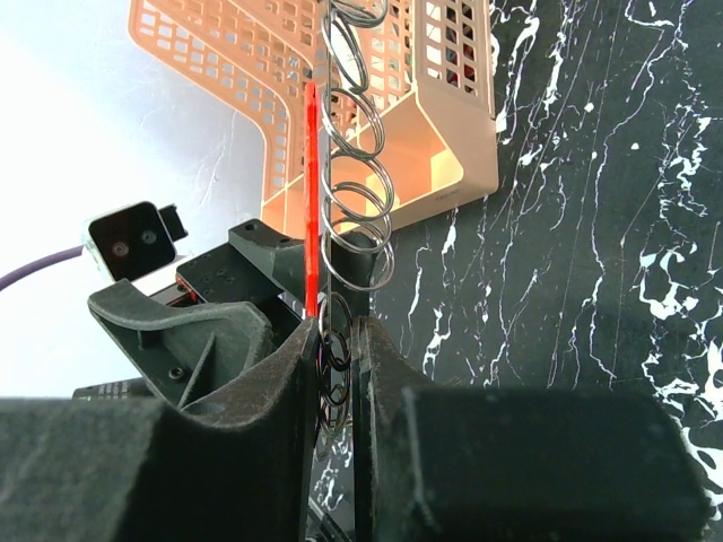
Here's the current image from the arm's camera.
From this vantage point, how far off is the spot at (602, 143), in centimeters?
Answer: The depth is 29.8 centimeters.
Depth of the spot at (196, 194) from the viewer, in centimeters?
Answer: Depth: 67.9 centimeters.
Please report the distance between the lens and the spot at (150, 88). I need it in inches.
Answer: It's about 24.8 inches away.
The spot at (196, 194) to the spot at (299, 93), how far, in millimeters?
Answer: They're about 236 millimeters apart.
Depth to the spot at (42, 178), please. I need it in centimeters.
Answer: Maybe 58.1 centimeters.
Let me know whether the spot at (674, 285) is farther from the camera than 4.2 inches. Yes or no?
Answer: Yes.
